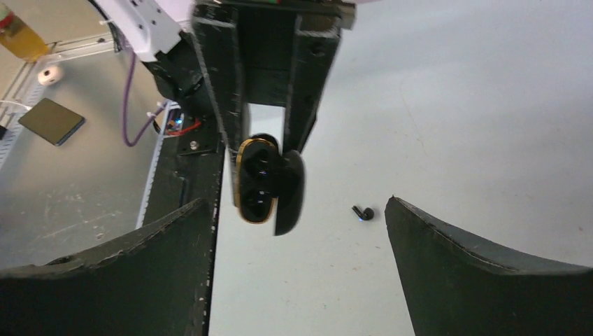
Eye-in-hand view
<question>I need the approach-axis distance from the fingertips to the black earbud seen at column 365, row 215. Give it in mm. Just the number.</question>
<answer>123</answer>
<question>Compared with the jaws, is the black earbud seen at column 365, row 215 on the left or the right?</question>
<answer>right</answer>
